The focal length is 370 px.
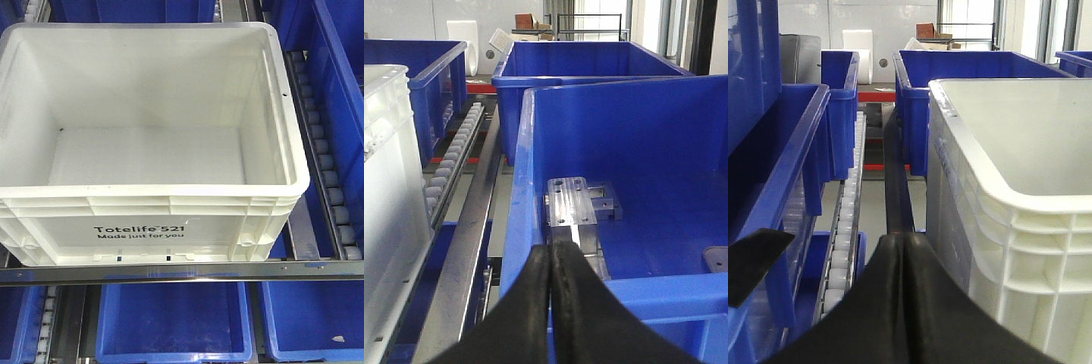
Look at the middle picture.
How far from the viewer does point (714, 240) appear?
47.0 cm

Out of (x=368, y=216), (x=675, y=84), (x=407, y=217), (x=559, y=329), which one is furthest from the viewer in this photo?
(x=675, y=84)

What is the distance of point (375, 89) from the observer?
1.059ft

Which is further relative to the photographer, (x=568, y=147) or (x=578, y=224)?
(x=568, y=147)

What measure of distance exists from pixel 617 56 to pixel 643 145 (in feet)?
1.695

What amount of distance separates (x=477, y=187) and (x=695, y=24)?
72.4cm

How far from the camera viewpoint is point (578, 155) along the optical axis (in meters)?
0.624

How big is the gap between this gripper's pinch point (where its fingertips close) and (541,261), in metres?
0.021

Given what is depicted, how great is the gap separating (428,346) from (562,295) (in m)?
0.264

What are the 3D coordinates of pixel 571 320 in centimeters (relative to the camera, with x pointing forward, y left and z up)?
(7.6, -0.5, -2.8)

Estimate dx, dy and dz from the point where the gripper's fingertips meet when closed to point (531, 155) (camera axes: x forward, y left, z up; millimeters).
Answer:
(240, 17, 51)

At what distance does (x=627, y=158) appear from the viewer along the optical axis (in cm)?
63.1

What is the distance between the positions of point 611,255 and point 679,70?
49.0 cm

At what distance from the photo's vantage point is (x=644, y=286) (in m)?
0.179

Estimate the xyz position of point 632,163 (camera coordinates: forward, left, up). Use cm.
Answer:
(63.5, -14.8, 3.2)

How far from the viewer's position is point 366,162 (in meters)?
0.324

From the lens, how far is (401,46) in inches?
43.12

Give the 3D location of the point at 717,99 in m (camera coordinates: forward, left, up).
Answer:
(0.588, -0.273, 0.131)

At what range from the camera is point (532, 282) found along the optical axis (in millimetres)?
90

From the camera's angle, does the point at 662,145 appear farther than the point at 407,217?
Yes

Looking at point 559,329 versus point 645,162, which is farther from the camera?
point 645,162

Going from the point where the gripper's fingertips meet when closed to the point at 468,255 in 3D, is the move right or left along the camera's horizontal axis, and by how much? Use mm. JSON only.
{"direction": "left", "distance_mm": 90}

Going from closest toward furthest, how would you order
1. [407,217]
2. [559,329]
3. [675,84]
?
[559,329]
[407,217]
[675,84]

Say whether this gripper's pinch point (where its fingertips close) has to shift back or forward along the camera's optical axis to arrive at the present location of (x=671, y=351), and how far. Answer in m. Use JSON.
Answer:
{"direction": "back", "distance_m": 0.058}

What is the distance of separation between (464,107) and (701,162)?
0.692 meters

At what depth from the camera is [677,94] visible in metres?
0.588

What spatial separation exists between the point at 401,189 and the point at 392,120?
3.31 inches
